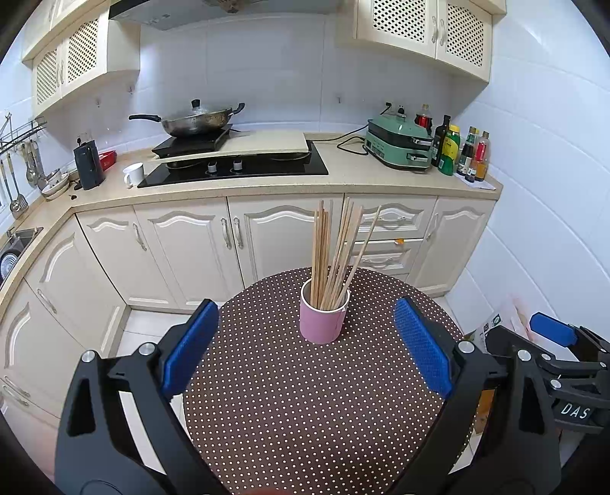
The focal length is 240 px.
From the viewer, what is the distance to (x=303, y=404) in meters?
0.306

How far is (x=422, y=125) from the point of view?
3.331ft

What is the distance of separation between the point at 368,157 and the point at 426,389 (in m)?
0.929

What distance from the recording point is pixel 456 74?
85.1 centimetres

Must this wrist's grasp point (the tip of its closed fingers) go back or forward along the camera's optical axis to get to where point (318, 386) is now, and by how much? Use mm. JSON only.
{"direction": "forward", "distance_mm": 204}

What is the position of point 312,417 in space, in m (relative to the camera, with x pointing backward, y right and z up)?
(-0.289, 0.009, -0.286)

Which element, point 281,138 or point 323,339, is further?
point 281,138

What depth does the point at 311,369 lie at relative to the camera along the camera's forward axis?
1.183 feet

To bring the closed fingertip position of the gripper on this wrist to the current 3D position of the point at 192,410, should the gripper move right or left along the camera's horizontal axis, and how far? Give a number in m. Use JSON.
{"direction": "left", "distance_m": 0.187}

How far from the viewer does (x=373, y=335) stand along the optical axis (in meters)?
0.416

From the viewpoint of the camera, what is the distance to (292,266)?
3.189 feet

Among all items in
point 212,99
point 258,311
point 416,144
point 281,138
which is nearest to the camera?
point 258,311

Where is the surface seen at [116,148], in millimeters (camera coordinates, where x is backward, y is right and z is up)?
(-1038, -1184, 542)

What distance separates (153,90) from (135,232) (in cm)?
79.1

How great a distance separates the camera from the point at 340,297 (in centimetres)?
37.9

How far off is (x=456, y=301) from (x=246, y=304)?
4.275 feet

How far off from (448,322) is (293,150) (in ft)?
2.347

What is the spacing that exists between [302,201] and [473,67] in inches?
42.30

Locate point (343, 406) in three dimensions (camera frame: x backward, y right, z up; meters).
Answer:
(-0.304, 0.060, -0.277)

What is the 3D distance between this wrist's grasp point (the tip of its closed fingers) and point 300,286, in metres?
0.394

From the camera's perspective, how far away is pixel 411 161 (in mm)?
853

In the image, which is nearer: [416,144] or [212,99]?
[416,144]

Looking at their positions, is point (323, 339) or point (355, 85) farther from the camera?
point (355, 85)

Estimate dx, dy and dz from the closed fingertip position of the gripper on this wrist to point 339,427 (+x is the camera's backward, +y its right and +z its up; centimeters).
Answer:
(-14.2, 5.3, -26.6)

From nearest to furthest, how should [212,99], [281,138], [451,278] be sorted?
1. [281,138]
2. [212,99]
3. [451,278]

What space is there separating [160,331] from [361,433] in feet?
3.997

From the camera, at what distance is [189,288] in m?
1.002
